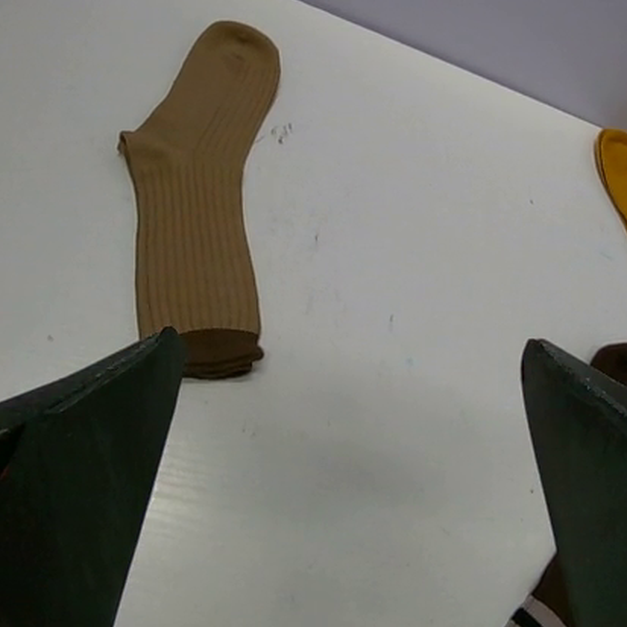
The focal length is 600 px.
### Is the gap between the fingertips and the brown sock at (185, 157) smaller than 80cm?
yes

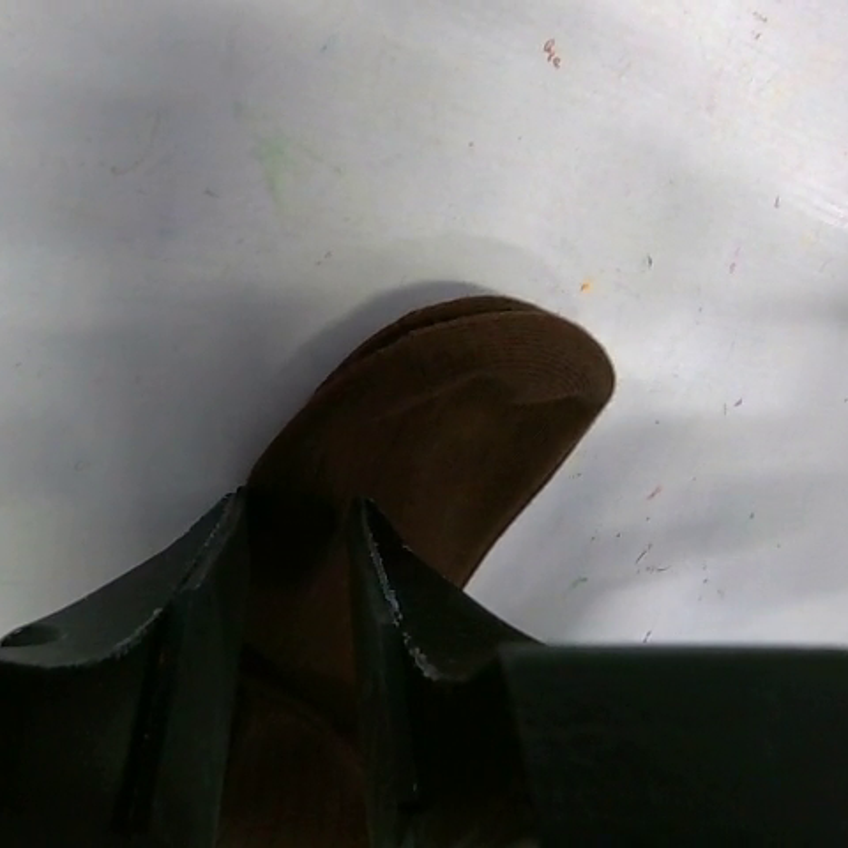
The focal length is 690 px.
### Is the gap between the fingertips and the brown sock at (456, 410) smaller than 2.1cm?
no

